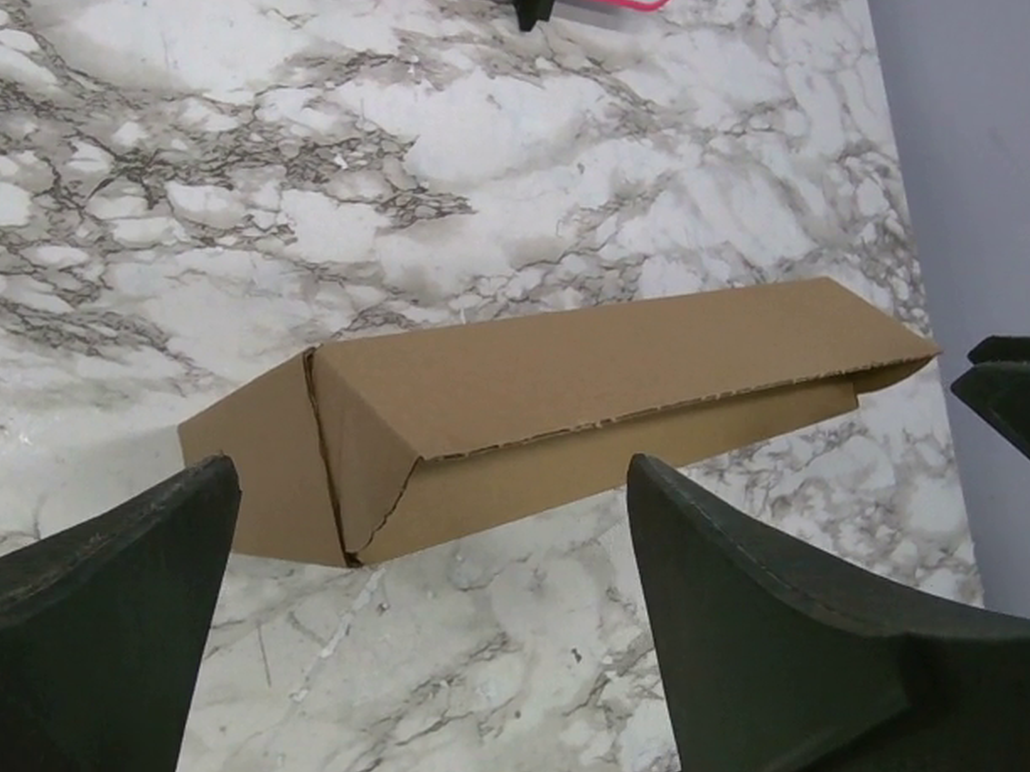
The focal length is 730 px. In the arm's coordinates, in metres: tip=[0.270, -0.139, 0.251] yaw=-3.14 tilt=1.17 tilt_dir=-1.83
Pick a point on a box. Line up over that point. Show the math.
Box: at (553, 403)
Spot straight below the gripper: (357, 482)
Error right in the image ≈ 0.052 m
Error up in the image ≈ 0.023 m
Image right, in the arm's axes = (cos(yaw), sin(yaw)) = (cos(-3.14), sin(-3.14)) = (-1.000, -0.002)
Image up, in the arm's axes = (-sin(yaw), cos(yaw)) = (0.002, -1.000)
Move = error right × image right + error up × image up = 0.052 × (-1.000, -0.002) + 0.023 × (0.002, -1.000) = (-0.052, -0.023) m
New position = tip + move = (0.270, -0.139) + (-0.052, -0.023) = (0.218, -0.162) m
Length of the move = √((-0.052)² + (-0.023)²) = 0.057 m
Lined up before moving (within 0.02 m)? 0.057 ≥ 0.02, so no
